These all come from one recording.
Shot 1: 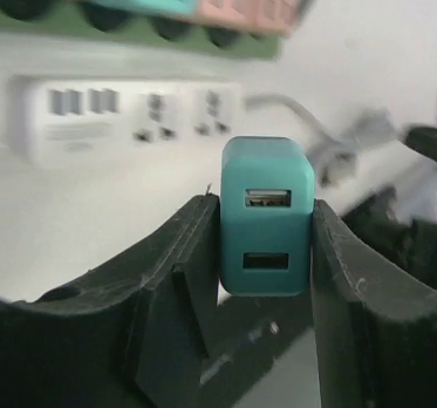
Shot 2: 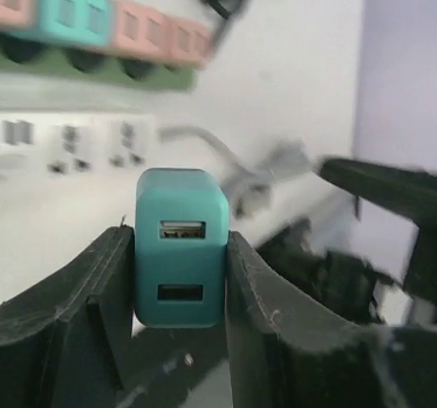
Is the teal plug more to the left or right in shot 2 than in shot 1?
Left.

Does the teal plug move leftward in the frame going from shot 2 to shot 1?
No.

